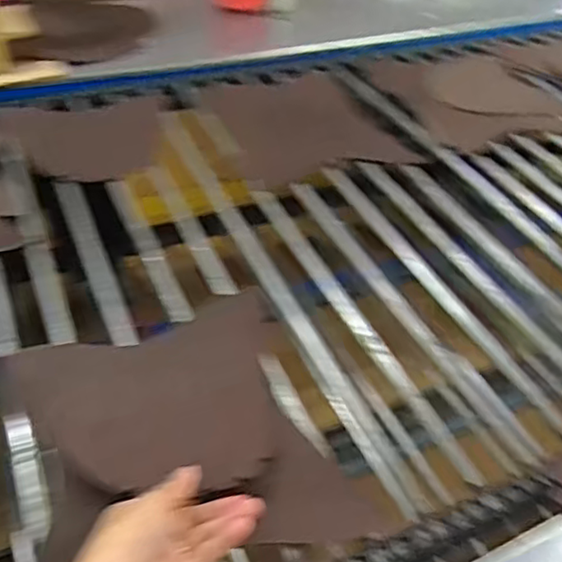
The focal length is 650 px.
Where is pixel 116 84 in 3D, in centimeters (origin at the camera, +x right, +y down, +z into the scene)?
(-26.1, -31.3, 102.6)

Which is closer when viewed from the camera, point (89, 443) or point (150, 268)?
point (89, 443)

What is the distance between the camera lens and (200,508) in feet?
1.57

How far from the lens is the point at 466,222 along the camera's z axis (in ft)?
2.78

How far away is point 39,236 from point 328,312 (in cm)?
34.8

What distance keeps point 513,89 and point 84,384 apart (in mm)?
910

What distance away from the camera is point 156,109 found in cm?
100.1

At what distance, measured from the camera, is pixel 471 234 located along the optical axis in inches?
32.90

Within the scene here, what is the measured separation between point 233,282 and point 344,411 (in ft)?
0.66

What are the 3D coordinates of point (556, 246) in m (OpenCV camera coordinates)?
(0.343, -0.043, 0.796)

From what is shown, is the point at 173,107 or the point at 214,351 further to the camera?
the point at 173,107

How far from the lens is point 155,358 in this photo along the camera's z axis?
64.7 centimetres

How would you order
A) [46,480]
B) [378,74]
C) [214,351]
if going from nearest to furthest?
[46,480]
[214,351]
[378,74]

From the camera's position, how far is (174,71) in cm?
107.8

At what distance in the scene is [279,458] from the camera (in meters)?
0.56

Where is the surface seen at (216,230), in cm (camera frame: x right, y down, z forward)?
(-7.8, -6.2, 79.2)

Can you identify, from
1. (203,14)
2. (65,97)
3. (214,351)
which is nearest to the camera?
(214,351)

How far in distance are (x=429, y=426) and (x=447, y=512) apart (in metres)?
0.09

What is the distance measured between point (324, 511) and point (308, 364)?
0.16 meters

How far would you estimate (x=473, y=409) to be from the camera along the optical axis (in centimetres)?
62.5

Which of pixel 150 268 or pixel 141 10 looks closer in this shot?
pixel 150 268

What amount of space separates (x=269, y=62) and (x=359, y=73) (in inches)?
6.49

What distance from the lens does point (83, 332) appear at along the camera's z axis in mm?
662
